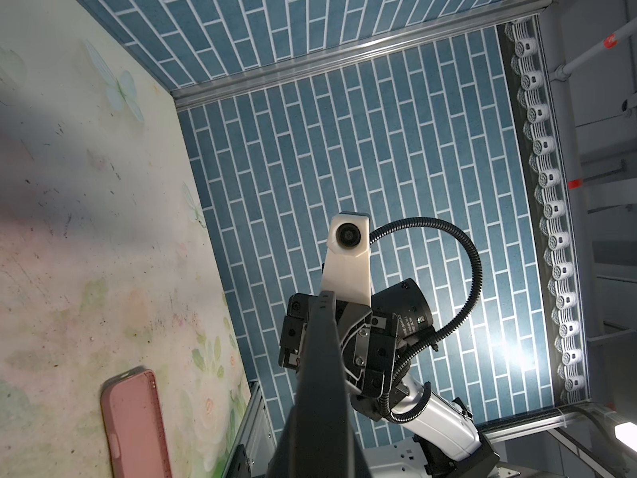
**Question:** Tell me: the phone at (137, 426) or the point at (366, 120), which is nearer the camera?
**Answer:** the phone at (137, 426)

**Question:** Tell me: the point at (341, 255) or the point at (94, 203), which is nearer the camera?
**Answer:** the point at (341, 255)

**Question:** Tell me: the point at (99, 44) or the point at (286, 236), which is nearer the camera?
**Answer:** the point at (99, 44)

**Question:** Tell me: the point at (137, 317) or the point at (366, 207), which is nearer the camera?
**Answer:** the point at (137, 317)

**Question:** Estimate the real-world distance between the point at (341, 255) and the point at (137, 317). (Unit: cm)
**Answer:** 29.2 centimetres

